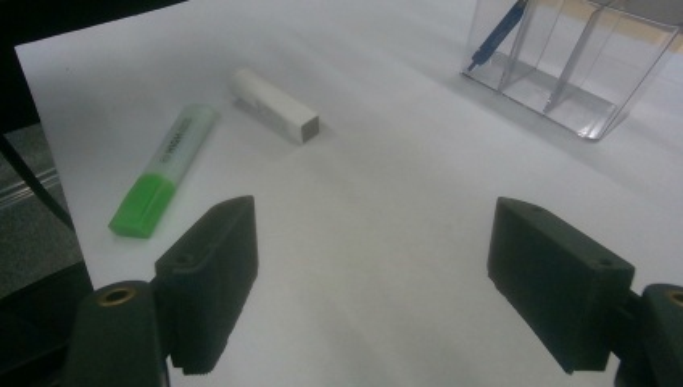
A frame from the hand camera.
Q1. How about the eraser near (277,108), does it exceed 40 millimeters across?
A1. no

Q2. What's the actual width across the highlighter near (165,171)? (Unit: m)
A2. Maybe 0.024 meters.

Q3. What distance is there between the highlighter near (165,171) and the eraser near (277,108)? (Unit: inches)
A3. 3.6 inches

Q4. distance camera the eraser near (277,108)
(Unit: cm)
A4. I'd estimate 26.1 centimeters.

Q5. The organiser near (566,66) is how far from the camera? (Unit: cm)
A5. Roughly 24.1 centimeters.

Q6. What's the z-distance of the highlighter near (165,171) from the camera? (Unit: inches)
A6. It's about 9.3 inches away.

